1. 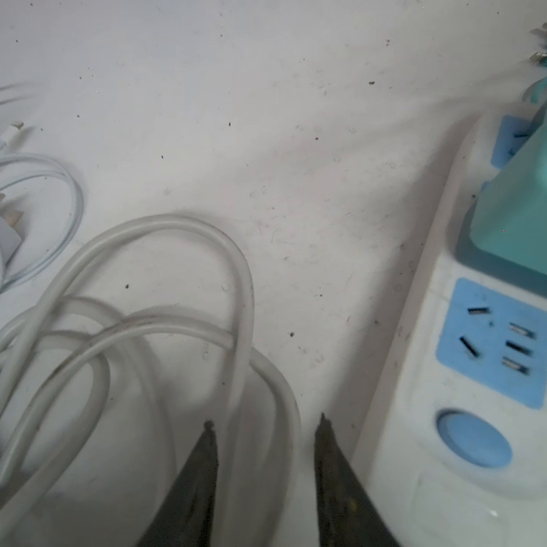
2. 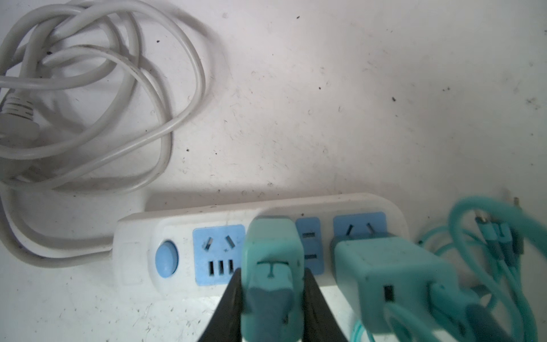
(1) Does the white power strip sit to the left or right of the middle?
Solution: Left
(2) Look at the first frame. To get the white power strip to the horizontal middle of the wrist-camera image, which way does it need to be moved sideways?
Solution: Left
